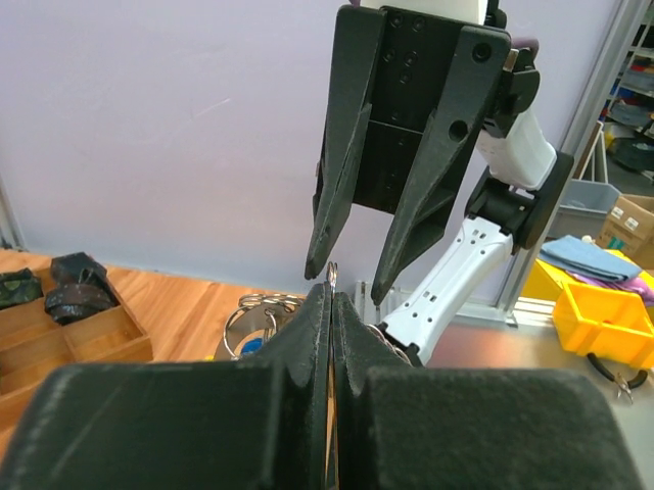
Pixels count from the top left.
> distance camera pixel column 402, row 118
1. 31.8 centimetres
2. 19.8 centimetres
2.
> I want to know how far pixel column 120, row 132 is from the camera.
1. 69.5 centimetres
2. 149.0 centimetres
1.
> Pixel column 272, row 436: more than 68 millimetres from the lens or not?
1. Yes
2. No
2.
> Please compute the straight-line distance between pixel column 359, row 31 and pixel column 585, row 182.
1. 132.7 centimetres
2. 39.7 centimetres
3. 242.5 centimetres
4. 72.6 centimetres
3.
